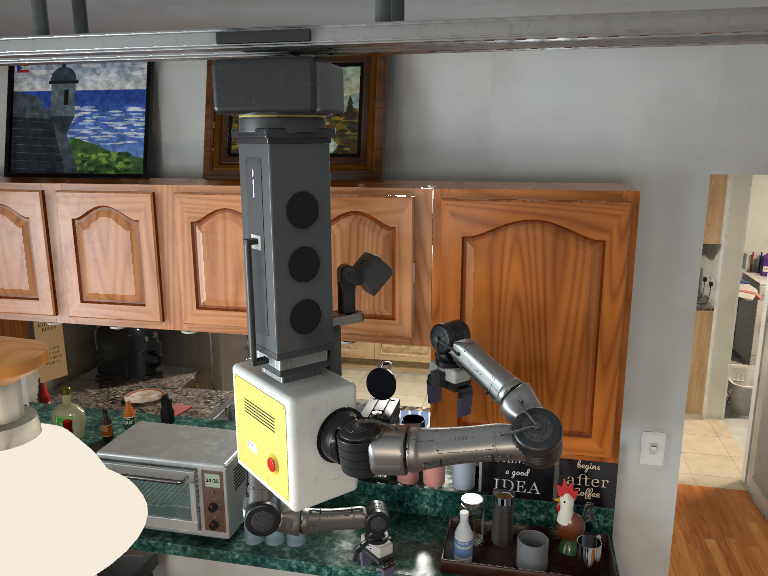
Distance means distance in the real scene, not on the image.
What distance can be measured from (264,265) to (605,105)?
1.152m

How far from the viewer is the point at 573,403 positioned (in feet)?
6.035

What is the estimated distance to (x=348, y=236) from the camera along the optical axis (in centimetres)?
187.3

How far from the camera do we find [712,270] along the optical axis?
17.774 ft

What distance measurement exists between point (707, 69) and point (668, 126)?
18.0cm

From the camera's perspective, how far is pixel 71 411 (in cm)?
266.7

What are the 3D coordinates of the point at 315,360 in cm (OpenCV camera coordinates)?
(-15.9, 16.8, 154.2)

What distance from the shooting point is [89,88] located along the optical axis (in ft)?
7.399

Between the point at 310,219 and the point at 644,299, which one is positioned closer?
the point at 310,219

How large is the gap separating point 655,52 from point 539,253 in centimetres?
69.6

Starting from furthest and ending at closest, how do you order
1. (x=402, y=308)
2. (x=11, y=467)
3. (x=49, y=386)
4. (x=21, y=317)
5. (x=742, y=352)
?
(x=742, y=352), (x=49, y=386), (x=21, y=317), (x=402, y=308), (x=11, y=467)

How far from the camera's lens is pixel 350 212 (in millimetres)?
1861

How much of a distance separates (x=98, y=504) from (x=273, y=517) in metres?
1.369

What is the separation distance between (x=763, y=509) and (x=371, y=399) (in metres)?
2.952

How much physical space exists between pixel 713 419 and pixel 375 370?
13.389 feet

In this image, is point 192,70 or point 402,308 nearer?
point 402,308

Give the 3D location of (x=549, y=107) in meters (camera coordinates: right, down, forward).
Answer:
(0.496, -0.541, 1.990)

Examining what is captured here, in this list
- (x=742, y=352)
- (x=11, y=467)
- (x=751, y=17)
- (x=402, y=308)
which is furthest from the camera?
(x=742, y=352)

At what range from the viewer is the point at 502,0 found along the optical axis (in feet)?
5.442

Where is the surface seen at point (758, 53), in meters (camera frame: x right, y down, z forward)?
(1.040, -0.651, 1.843)

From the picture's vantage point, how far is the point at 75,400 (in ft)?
11.339

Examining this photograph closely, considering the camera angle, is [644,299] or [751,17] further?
[644,299]

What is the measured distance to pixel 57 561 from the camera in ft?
1.652
